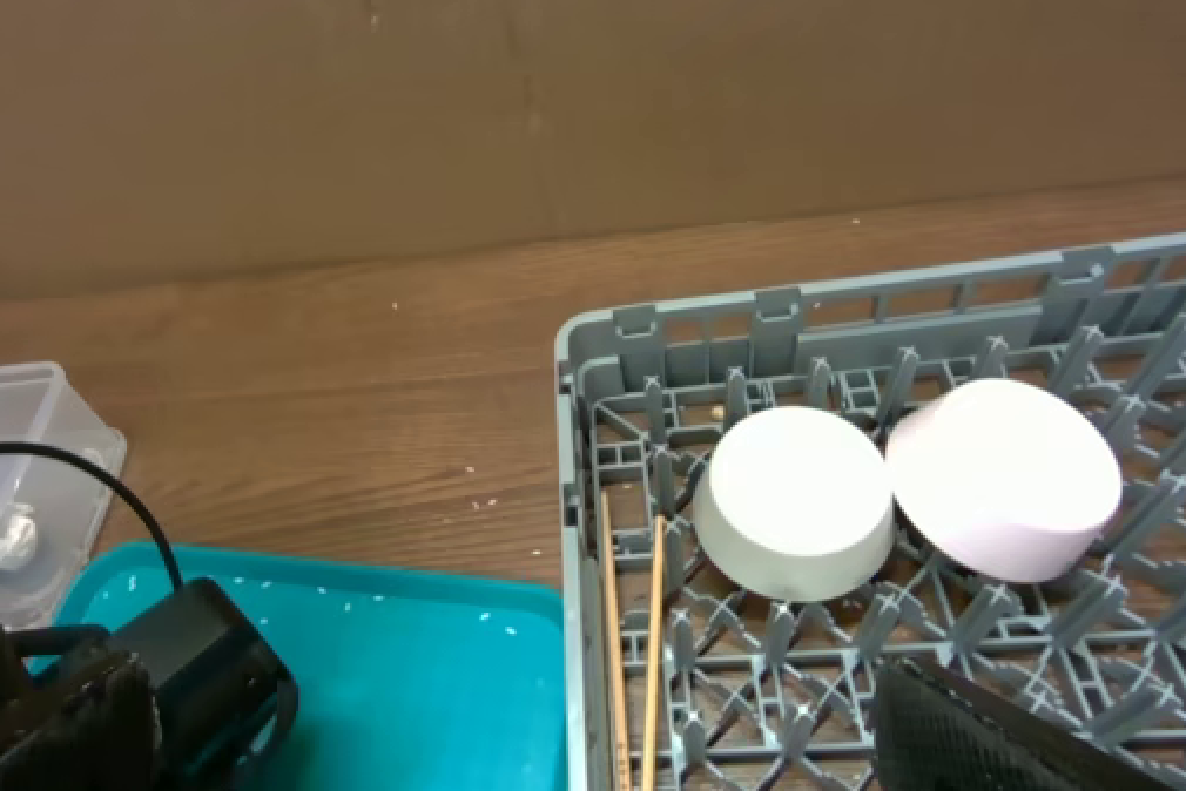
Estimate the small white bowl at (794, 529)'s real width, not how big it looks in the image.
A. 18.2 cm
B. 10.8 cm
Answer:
B
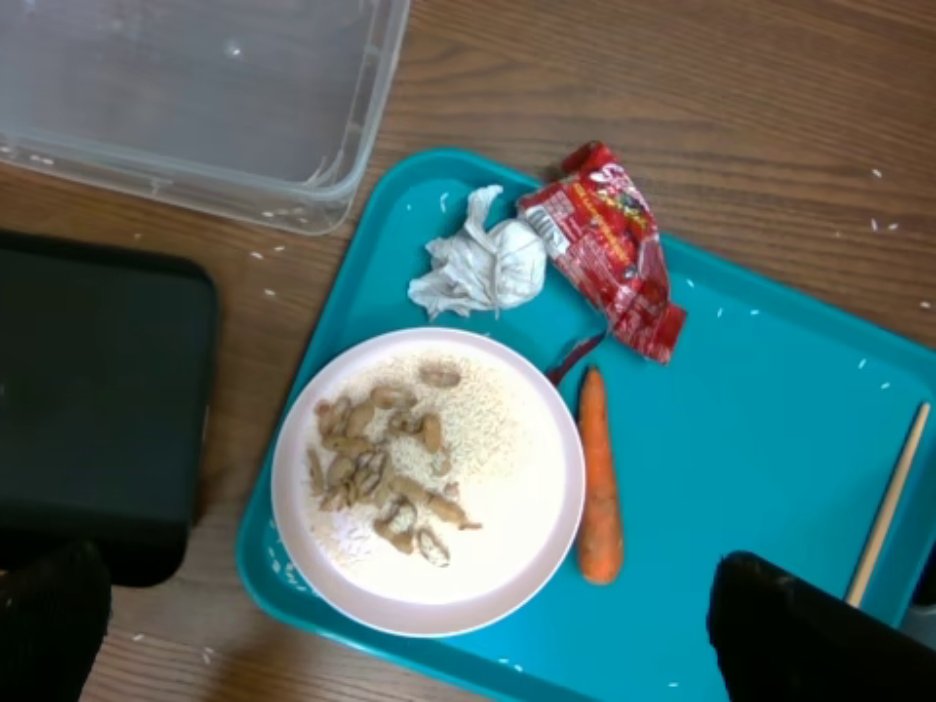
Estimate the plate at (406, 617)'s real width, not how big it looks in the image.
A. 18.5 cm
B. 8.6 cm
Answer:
A
